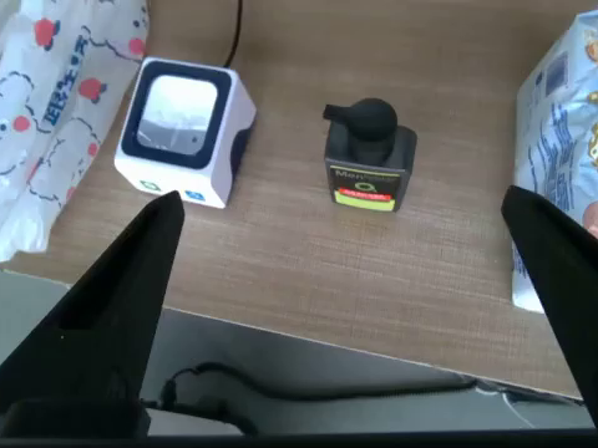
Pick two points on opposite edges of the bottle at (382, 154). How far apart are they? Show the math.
Physical span ≈ 6.5 cm
Edge pixels: (325, 154), (414, 154)
Span in pixels = 414 − 325 = 89 px
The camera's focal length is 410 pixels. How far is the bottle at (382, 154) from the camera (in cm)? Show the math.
Depth = focal length × physical span ÷ span in pixels = 410 × 6.5 ÷ 89 = 29.9 cm
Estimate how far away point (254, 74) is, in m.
0.46
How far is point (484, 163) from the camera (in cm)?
40.1
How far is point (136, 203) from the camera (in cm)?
41.8
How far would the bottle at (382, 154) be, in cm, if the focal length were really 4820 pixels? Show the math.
Depth = focal length × physical span ÷ span in pixels = 4820 × 6.5 ÷ 89 = 352.0 cm
